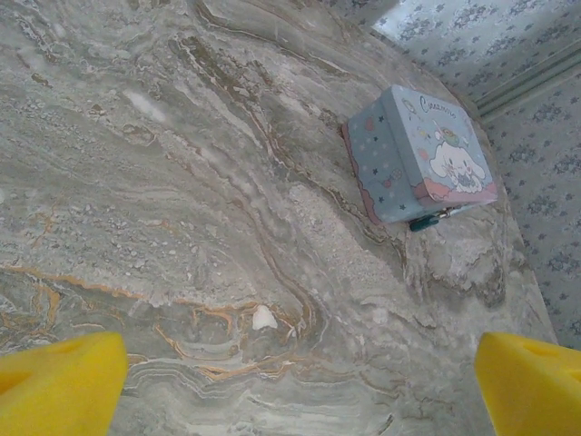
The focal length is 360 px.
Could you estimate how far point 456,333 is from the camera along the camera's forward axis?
41.4 centimetres

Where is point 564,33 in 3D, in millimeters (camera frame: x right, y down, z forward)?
(481, -331, 630)

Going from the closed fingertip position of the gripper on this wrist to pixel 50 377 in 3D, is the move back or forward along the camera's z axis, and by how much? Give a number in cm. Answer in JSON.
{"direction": "back", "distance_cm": 2.5}

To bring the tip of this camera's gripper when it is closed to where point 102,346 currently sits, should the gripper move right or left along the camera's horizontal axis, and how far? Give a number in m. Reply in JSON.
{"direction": "left", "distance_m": 0.047}

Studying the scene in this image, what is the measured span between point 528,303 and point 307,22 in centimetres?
54.5

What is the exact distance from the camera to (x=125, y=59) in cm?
26.5

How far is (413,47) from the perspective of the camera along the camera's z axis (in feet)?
2.008

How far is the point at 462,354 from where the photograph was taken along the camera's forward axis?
40.7 cm

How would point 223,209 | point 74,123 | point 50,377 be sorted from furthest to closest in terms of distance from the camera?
point 223,209
point 74,123
point 50,377

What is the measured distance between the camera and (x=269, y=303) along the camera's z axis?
0.271 m

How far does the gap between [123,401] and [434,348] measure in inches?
12.13

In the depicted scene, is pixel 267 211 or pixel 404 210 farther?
pixel 404 210

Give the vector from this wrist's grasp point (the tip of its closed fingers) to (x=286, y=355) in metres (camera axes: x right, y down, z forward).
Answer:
(-0.008, 0.067, 0.172)

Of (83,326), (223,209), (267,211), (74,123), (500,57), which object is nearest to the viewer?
(83,326)

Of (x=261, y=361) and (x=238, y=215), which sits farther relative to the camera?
(x=238, y=215)

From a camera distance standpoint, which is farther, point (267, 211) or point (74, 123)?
point (267, 211)

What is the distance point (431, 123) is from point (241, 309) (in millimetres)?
279

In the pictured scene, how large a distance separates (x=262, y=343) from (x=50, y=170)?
0.176 metres

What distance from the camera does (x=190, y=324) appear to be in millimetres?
229

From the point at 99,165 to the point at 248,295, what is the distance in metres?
0.133

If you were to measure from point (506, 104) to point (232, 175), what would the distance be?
717mm

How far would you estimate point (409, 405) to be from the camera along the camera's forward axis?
32.7cm

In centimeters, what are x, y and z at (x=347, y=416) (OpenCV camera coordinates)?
(4.1, 15.7, 28.0)

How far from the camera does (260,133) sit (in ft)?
1.073

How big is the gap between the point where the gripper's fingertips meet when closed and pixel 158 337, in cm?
15.2

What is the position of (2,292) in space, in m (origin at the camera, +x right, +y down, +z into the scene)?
(-0.147, 0.037, 0.177)

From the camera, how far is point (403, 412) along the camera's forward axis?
0.319m
